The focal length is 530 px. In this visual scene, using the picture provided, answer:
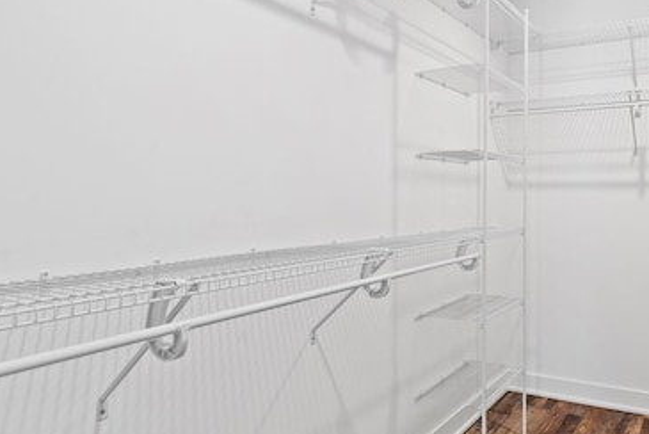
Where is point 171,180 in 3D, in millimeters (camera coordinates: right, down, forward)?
(-339, -85, 1279)

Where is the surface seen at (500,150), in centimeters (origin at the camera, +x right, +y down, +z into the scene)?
(106, -40, 308)

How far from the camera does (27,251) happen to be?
3.45 feet

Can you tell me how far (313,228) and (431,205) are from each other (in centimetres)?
80

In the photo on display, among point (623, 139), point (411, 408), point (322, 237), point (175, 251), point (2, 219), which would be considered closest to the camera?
point (2, 219)

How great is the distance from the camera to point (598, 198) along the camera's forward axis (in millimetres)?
2700

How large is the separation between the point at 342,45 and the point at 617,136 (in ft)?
5.64

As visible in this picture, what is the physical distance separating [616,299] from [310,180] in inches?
77.3

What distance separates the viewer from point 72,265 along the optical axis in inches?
43.8

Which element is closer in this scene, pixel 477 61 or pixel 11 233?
pixel 11 233

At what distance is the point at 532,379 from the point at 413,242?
155 centimetres

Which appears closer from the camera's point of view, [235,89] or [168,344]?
[168,344]

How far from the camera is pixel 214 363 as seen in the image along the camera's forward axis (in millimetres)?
1385

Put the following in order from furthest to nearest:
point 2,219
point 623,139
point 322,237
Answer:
point 623,139
point 322,237
point 2,219

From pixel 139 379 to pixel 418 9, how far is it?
1768 millimetres

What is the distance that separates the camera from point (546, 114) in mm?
2852

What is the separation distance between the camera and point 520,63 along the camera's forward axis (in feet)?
10.00

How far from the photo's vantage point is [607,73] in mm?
2669

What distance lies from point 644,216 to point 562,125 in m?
0.66

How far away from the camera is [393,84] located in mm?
2046

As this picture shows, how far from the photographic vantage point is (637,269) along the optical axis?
2.59 meters

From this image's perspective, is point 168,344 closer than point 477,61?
Yes

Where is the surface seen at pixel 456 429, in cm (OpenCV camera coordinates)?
(63, 100, 247)
